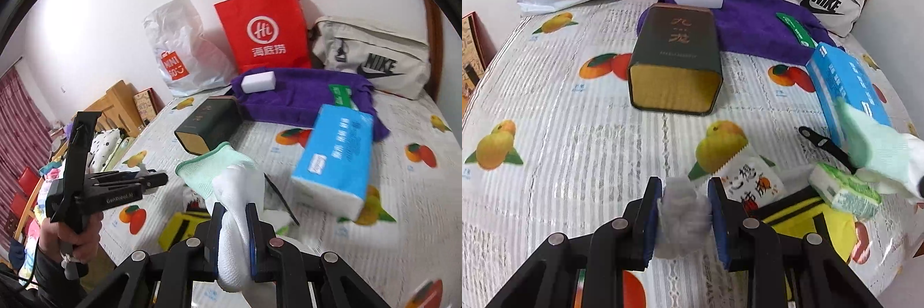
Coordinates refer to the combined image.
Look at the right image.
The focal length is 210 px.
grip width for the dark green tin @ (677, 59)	0.08 m.
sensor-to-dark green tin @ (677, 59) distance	0.17 m.
